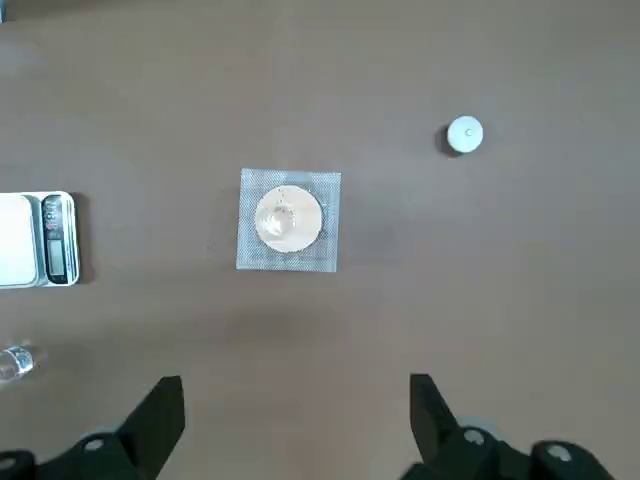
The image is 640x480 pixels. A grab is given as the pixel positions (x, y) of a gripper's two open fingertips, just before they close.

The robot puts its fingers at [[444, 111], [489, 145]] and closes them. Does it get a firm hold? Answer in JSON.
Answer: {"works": true}

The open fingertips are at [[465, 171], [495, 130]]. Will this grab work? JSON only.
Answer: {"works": false, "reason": "slips"}

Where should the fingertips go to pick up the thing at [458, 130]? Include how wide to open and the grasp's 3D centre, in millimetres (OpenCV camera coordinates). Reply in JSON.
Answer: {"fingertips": [[449, 116], [473, 156]], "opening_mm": 71, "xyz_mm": [211, -158, 582]}

